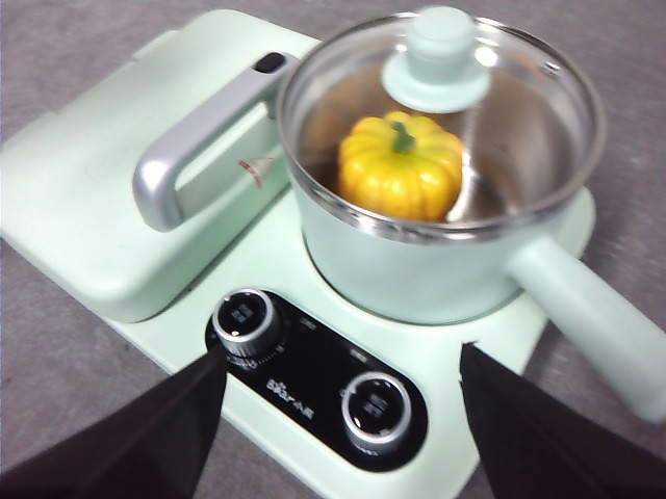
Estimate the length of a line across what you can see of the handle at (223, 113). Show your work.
Actual size ≈ 13.2 cm
Edge pixels: (141, 213), (274, 52)
Apparent size = √((274 − 141)² + (213 − 52)²) = 209 px
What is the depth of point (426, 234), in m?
0.198
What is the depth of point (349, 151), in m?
0.282
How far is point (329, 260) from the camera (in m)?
0.258
